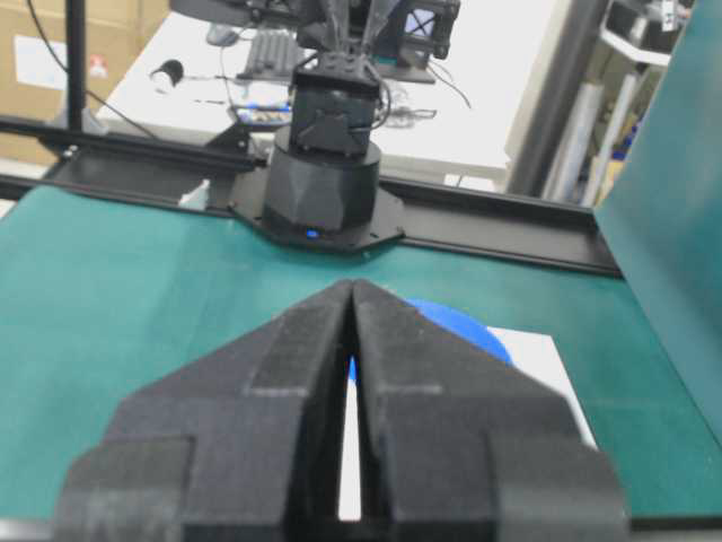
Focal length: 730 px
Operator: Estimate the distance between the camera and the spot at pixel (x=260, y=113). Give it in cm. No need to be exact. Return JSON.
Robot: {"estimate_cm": 105}
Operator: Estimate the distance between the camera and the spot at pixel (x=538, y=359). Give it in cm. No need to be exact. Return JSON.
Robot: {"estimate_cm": 64}
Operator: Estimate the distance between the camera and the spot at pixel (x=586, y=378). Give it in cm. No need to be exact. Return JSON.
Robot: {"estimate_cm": 62}
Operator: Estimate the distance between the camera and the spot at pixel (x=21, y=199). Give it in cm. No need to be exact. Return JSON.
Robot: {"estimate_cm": 76}
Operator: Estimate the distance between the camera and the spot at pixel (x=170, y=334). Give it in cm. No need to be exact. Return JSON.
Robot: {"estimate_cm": 59}
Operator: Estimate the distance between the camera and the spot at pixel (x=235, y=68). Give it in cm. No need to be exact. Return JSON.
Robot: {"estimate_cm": 124}
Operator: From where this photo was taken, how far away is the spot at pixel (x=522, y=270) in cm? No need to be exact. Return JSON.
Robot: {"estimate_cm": 77}
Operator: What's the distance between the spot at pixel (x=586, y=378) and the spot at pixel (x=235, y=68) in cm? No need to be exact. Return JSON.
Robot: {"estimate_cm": 86}
